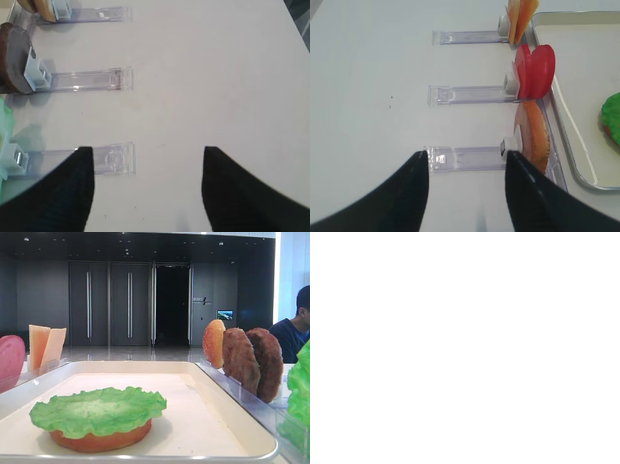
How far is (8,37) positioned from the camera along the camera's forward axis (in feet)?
1.07

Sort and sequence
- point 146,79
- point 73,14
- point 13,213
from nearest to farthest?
point 13,213, point 146,79, point 73,14

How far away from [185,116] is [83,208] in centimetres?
28.1

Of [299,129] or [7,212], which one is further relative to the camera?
[299,129]

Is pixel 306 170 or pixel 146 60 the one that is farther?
pixel 146 60

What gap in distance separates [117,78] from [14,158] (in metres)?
0.18

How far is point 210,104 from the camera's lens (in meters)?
0.39

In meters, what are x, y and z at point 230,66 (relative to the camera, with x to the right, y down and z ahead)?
(0.114, -0.076, 0.425)

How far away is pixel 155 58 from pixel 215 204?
0.35 meters

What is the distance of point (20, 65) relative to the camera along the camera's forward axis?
0.35m

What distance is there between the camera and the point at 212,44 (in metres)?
0.45

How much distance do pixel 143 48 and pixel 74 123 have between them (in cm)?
16.6

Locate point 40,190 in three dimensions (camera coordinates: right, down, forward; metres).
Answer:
(-0.033, 0.022, 0.082)

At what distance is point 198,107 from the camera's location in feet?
1.26

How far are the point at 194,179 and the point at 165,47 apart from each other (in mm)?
219

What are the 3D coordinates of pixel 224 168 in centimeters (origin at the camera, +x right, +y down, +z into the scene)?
(2.4, 1.8, 9.7)

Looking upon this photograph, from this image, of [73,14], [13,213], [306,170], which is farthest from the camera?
[73,14]

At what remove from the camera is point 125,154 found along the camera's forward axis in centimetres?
34.7

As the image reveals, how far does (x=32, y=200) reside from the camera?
76mm

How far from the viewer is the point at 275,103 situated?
38.8 cm

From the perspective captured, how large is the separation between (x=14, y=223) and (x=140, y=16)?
1.542 ft

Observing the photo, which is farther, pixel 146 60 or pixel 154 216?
pixel 146 60

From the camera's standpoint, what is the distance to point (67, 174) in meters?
0.09
